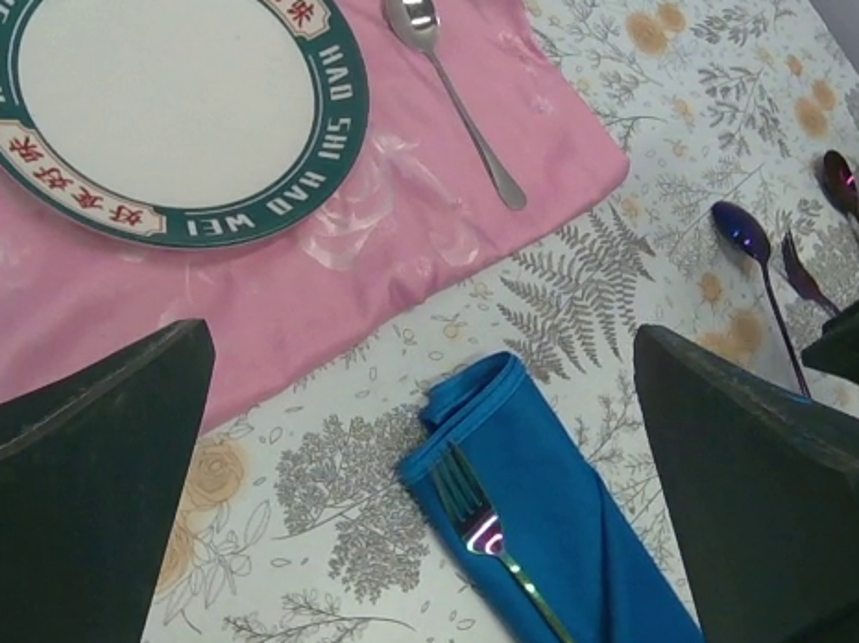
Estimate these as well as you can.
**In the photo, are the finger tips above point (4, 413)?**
yes

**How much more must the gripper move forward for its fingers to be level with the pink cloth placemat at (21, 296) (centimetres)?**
about 10.3 cm

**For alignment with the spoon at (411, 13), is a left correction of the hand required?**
yes

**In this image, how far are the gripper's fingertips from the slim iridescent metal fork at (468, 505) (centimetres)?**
about 23.7 cm

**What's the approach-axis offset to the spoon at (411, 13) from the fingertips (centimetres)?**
about 31.8 cm

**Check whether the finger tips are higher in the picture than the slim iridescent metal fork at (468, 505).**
yes

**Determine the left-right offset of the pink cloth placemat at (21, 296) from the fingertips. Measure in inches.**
left by 6.9 in

